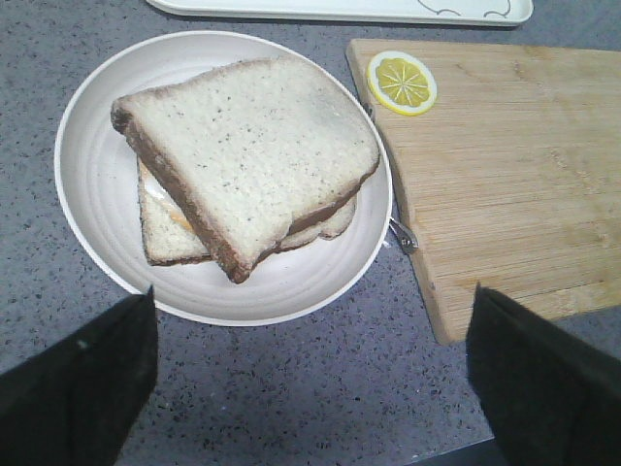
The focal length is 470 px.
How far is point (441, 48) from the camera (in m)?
0.40
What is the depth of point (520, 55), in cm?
43.0
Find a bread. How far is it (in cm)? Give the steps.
Pixel: (257, 146)
Edges: (203, 74), (316, 223)
Size in the image = sqrt((316 - 203)^2 + (223 - 74)^2) = 187 px
True size: about 10.6 cm
Distance from the camera = focal length * true size / size in the image = 470 * 10.6 / 187 = 26.6 cm
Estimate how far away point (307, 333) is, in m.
0.28
